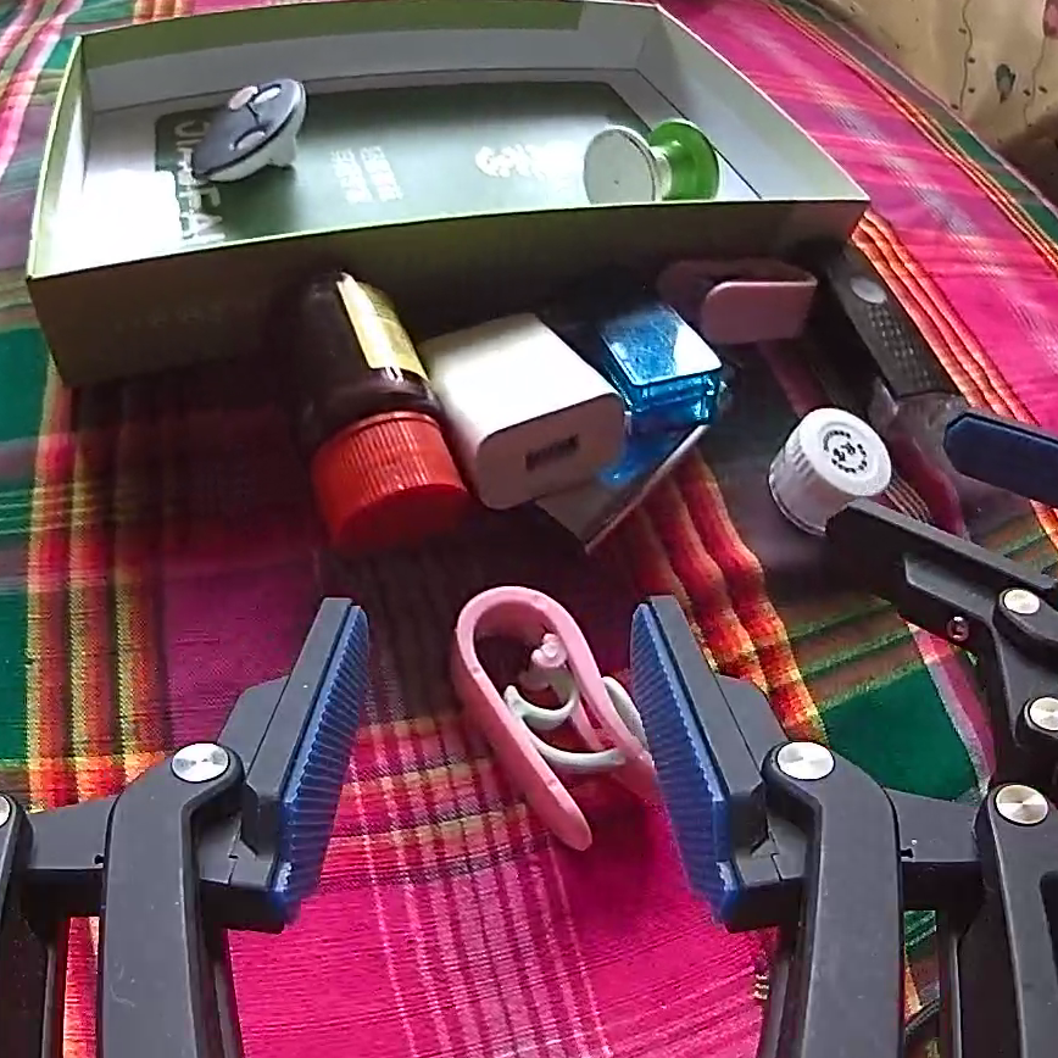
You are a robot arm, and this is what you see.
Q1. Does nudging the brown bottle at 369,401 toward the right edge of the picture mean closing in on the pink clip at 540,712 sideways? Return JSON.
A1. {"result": "yes"}

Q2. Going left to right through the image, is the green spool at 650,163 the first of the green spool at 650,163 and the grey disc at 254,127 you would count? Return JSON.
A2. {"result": "no"}

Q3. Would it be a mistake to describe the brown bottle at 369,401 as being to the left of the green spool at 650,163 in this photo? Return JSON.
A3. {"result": "no"}

